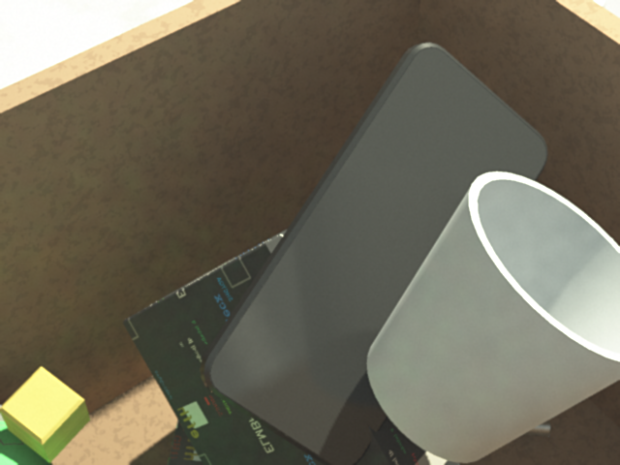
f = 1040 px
[request] Find the distance between the surface at (475, 117) and the cup at pixel (487, 334).
[reply] 11.2 cm
[request] Tell me how far into the scene the cube at pixel (45, 415) sits, measured from the camera.
[reply] 42.8 cm
[request] Let me know the depth of the cup at pixel (487, 334).
[reply] 31.9 cm
[request] depth from camera for the phone at pixel (362, 254)
[reply] 38.8 cm
[request] What's the difference between how far the surface at (215, 233) is and how far the surface at (475, 117) is from the camera?
[reply] 12.2 cm
